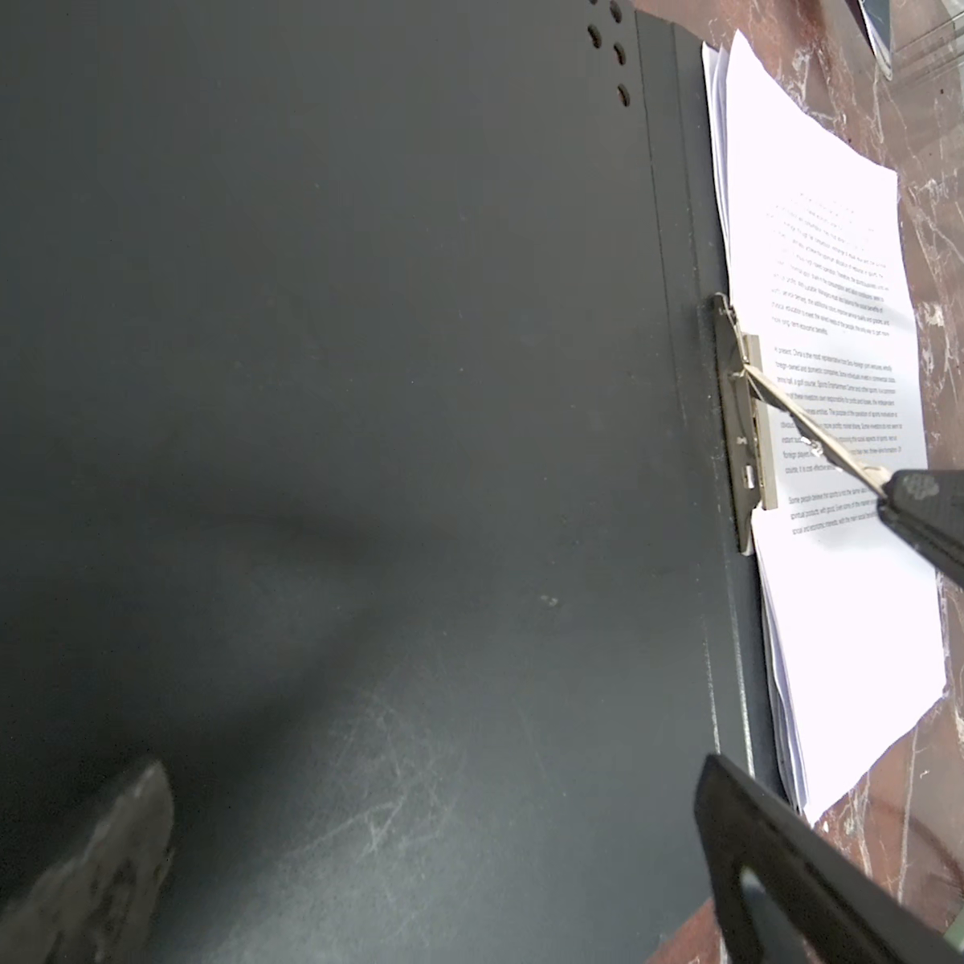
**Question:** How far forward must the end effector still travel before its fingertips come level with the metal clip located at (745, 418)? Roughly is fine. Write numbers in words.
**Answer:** Fourteen centimetres.

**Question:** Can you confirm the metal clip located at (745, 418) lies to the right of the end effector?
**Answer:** Yes.

